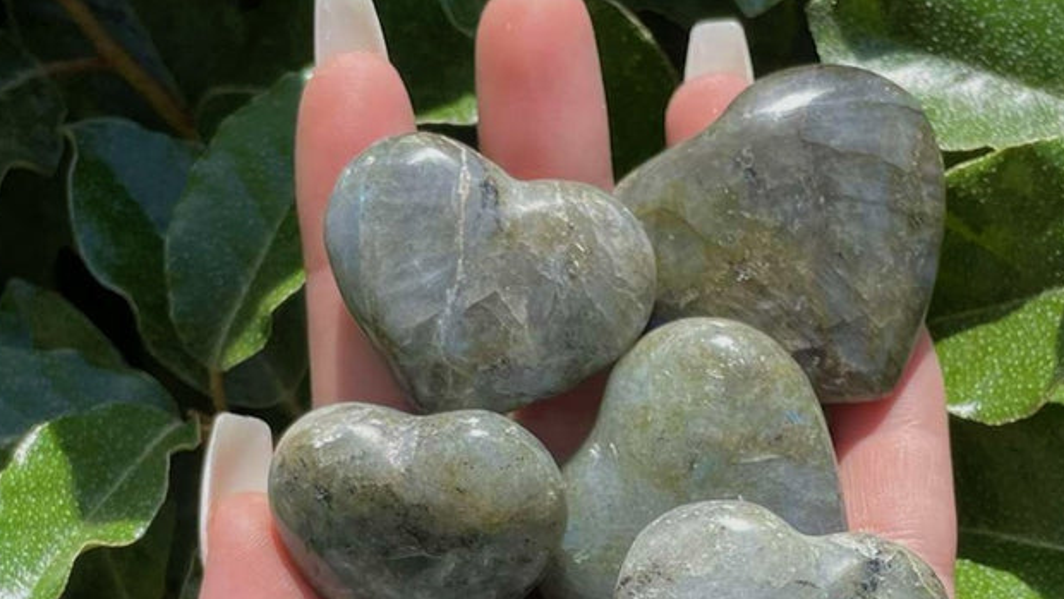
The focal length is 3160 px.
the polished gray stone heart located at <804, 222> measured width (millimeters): 34
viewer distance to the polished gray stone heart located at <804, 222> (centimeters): 32.7
